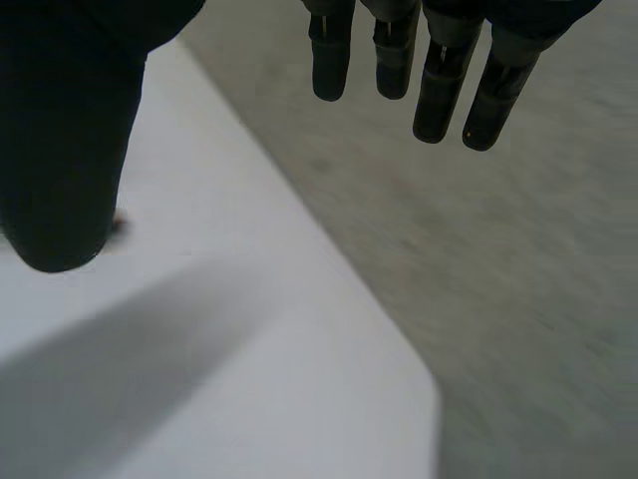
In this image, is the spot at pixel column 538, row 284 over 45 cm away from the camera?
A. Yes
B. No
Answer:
A. Yes
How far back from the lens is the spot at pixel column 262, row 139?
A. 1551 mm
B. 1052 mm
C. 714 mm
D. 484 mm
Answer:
C. 714 mm
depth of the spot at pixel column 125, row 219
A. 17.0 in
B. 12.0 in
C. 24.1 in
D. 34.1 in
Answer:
A. 17.0 in
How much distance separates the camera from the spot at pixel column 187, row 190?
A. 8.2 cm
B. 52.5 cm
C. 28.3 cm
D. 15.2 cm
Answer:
B. 52.5 cm
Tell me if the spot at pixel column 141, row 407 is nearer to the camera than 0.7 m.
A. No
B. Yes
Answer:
B. Yes
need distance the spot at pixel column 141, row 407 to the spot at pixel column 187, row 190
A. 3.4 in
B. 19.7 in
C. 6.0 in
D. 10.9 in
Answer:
D. 10.9 in
